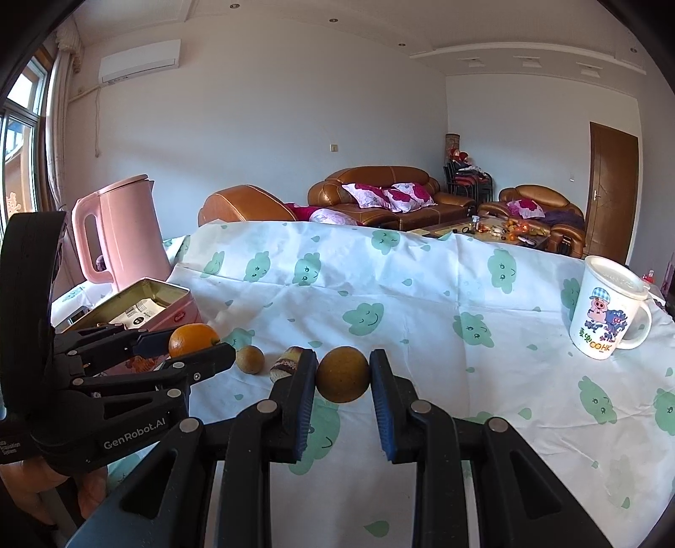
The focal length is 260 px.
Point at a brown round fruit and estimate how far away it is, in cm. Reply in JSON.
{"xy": [343, 375], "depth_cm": 10.7}
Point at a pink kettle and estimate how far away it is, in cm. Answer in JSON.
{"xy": [141, 242], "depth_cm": 36.1}
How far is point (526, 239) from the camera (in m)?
1.556
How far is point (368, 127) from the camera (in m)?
2.823
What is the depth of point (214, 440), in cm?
6.2
